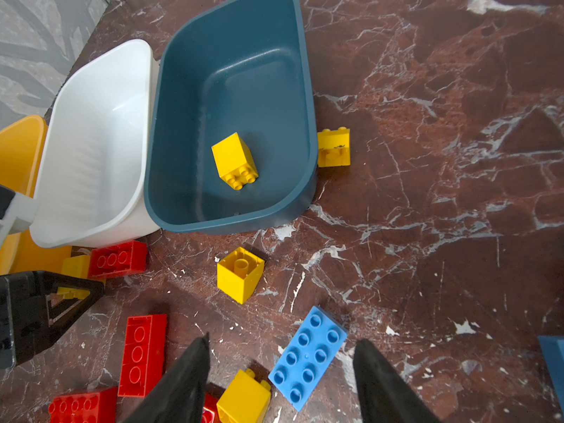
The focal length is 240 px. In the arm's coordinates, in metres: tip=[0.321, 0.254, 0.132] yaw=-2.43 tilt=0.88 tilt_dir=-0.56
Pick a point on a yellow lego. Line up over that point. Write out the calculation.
Yellow lego: at (333, 146)
Going straight down, the gripper lands at: (318, 329)
Gap right in the picture ≈ 0.024 m
Gap up in the picture ≈ 0.140 m
Picture right, in the arm's axes = (cos(yaw), sin(yaw)) = (cos(-2.43), sin(-2.43)) = (-0.757, -0.653)
Picture up, in the arm's axes = (-sin(yaw), cos(yaw)) = (0.653, -0.757)
Move = gap right × picture right + gap up × picture up = 0.024 × (-0.757, -0.653) + 0.140 × (0.653, -0.757) = (0.073, -0.122) m
Goal = tip + move = (0.321, 0.254) + (0.073, -0.122) = (0.394, 0.132) m
Distance to move = √(0.073² + (-0.122)²) = 0.142 m
Already lined up (within 0.02 m)? 0.142 ≥ 0.02, so no
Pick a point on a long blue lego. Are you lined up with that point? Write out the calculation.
Long blue lego: at (307, 353)
Going straight down, the gripper lands at: (318, 329)
Gap right in the picture ≈ -0.010 m
Gap up in the picture ≈ -0.016 m
Picture right, in the arm's axes = (cos(yaw), sin(yaw)) = (cos(-2.43), sin(-2.43)) = (-0.757, -0.653)
Picture up, in the arm's axes = (-sin(yaw), cos(yaw)) = (0.653, -0.757)
Move = gap right × picture right + gap up × picture up = -0.010 × (-0.757, -0.653) + (-0.016) × (0.653, -0.757) = (-0.003, 0.019) m
Goal = tip + move = (0.321, 0.254) + (-0.003, 0.019) = (0.318, 0.273) m
Distance to move = √((-0.003)² + 0.019²) = 0.019 m
Lined up (within 0.02 m)? 0.019 < 0.02, so yes
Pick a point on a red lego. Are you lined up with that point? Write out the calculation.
Red lego: at (117, 258)
Going straight down, the gripper lands at: (318, 329)
Gap right in the picture ≈ -0.223 m
Gap up in the picture ≈ 0.064 m
Picture right, in the arm's axes = (cos(yaw), sin(yaw)) = (cos(-2.43), sin(-2.43)) = (-0.757, -0.653)
Picture up, in the arm's axes = (-sin(yaw), cos(yaw)) = (0.653, -0.757)
Move = gap right × picture right + gap up × picture up = -0.223 × (-0.757, -0.653) + 0.064 × (0.653, -0.757) = (0.211, 0.097) m
Goal = tip + move = (0.321, 0.254) + (0.211, 0.097) = (0.532, 0.351) m
Distance to move = √(0.211² + 0.097²) = 0.232 m
Lined up (within 0.02 m)? 0.232 ≥ 0.02, so no
